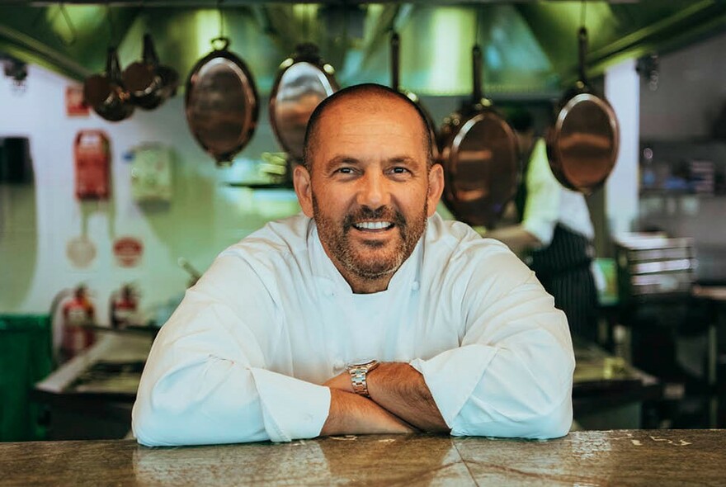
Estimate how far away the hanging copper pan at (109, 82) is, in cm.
316.6
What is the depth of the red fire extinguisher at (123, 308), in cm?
496.1
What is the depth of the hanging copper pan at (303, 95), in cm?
300.2
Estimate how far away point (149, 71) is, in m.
3.13
